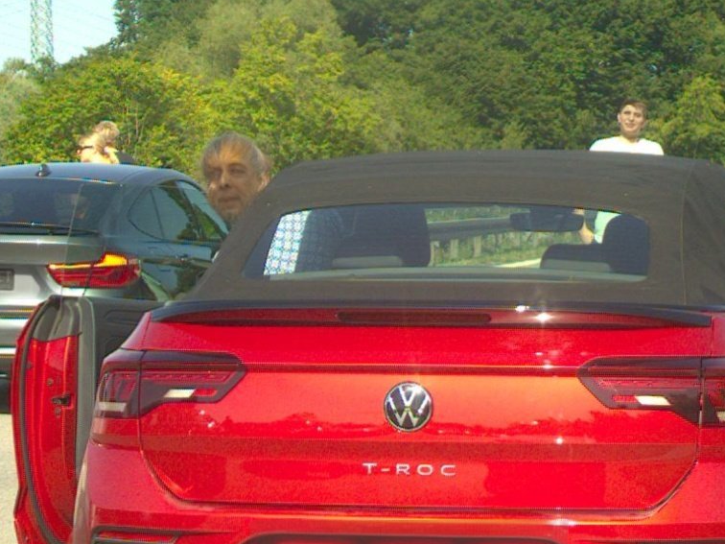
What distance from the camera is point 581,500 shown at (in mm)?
7288

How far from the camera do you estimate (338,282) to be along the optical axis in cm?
936

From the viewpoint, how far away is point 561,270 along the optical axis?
24.2 feet

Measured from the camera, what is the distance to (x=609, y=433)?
7.54 metres

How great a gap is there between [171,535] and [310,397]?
45cm

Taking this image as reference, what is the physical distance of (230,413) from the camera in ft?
24.0

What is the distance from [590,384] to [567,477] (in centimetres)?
21

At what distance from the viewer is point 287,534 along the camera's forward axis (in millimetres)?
7368

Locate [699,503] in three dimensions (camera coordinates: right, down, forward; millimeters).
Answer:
(744, 507, 7275)

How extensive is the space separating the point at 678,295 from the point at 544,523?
2.08 feet

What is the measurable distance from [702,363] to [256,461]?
1031 mm

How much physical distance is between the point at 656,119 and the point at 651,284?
15075 mm

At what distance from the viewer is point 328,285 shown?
790cm

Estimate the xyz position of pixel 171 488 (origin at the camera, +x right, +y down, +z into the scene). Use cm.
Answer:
(-44, 49, 754)

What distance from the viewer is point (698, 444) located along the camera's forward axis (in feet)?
23.8

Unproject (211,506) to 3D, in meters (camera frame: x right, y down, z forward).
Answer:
(-0.34, 0.53, 7.50)

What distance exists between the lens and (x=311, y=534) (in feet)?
24.1

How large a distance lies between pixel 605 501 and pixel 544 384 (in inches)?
11.5
